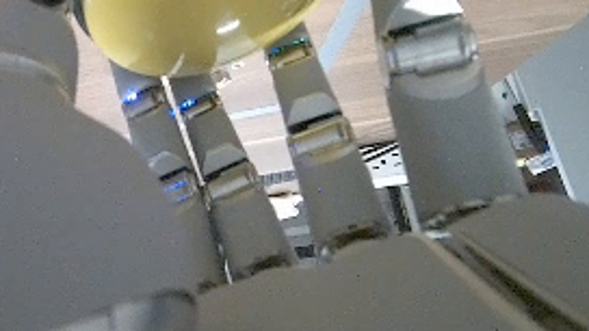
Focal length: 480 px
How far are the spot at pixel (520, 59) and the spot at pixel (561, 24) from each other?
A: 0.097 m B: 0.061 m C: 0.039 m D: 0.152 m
B: 0.061 m

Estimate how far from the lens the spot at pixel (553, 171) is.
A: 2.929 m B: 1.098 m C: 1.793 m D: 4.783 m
C: 1.793 m

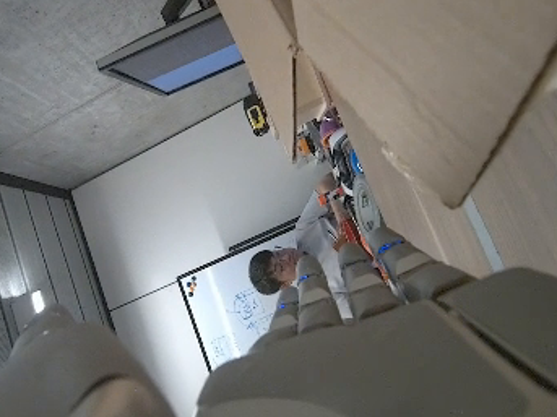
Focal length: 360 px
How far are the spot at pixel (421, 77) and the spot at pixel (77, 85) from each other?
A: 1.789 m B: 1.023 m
A: 1.789 m

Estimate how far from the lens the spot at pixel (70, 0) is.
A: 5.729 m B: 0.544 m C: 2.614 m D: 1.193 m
D: 1.193 m

